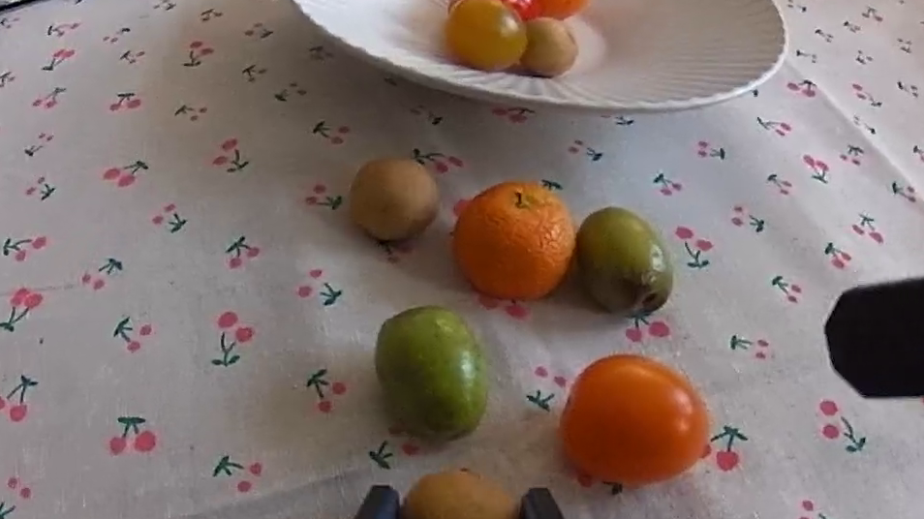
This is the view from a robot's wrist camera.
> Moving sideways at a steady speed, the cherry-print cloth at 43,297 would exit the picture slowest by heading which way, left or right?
right
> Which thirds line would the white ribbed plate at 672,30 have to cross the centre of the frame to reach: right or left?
left
